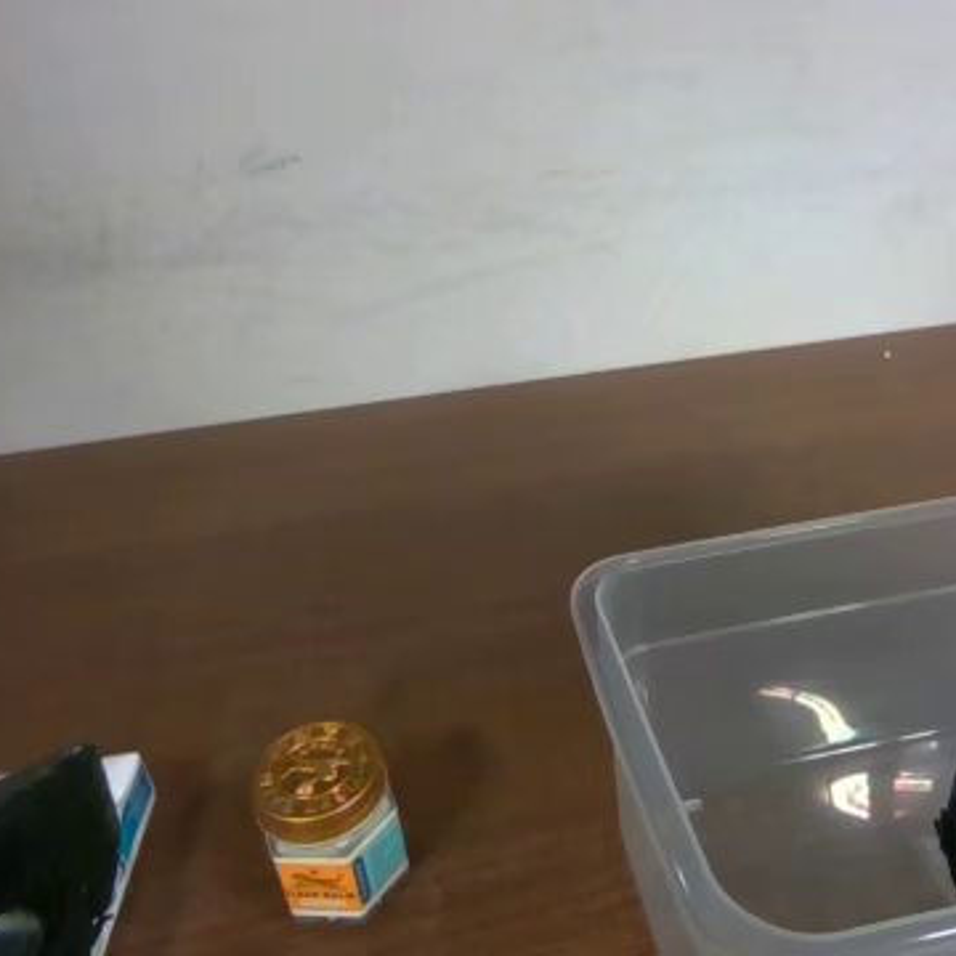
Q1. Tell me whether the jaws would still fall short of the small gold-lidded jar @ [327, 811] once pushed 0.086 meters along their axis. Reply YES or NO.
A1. YES

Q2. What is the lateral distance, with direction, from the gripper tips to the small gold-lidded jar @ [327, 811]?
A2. left: 6.0 centimeters

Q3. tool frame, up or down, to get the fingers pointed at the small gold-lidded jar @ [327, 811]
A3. down

